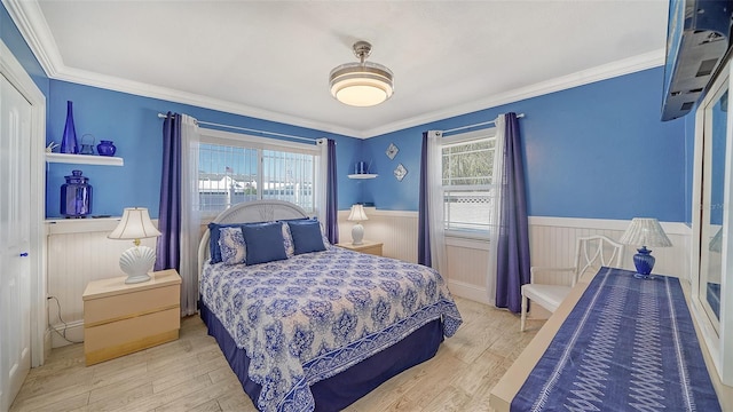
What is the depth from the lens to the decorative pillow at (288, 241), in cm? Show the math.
Edges: (285, 222), (290, 257)
True span across the line of sight ≈ 40.7 cm
Span in the image = √((290 − 285)² + (257 − 222)²) = 35 px
Focal length ≈ 280 px
Depth = focal length × true span ÷ span in the image = 280 × 40.7 ÷ 35 = 325.6 cm
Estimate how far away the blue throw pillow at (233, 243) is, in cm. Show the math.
Edges: (231, 227), (231, 265)
True span across the line of sight ≈ 38.1 cm
Span in the image = 265 − 227 = 38 px
Depth = focal length × true span ÷ span in the image = 280 × 38.1 ÷ 38 = 280.7 cm
